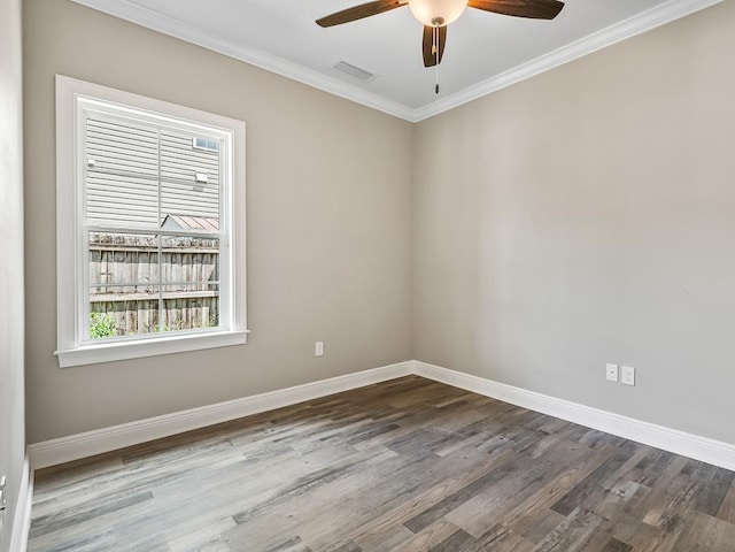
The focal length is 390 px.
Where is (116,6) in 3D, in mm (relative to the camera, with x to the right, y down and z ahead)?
(-1572, -1687, 2461)

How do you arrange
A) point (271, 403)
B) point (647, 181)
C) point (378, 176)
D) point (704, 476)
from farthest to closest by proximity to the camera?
1. point (378, 176)
2. point (271, 403)
3. point (647, 181)
4. point (704, 476)

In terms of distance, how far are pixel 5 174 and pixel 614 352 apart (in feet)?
11.5

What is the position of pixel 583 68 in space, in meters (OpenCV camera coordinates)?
(1.61, -1.54, 2.93)

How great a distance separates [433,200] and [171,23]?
2.62m

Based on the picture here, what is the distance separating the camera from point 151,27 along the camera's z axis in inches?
102

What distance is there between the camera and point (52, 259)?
2299 mm

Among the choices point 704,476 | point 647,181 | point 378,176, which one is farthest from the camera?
point 378,176

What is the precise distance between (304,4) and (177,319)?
2293mm

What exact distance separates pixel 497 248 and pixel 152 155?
9.27ft

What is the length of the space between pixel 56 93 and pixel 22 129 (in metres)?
0.34

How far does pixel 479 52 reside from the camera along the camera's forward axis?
3.04 m

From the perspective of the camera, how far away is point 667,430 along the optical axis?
8.29 ft

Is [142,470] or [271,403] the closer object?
[142,470]

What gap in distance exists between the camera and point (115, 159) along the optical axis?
2.58 meters

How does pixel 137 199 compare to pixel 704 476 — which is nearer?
pixel 704 476

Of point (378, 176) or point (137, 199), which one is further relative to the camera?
point (378, 176)

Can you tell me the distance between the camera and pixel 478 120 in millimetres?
3629

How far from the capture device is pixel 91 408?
2.44 metres

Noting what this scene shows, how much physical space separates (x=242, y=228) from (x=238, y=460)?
5.34 feet

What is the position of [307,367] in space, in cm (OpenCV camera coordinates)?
(-53, 80, 345)

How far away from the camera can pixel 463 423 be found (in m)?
2.96

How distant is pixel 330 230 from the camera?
11.7ft
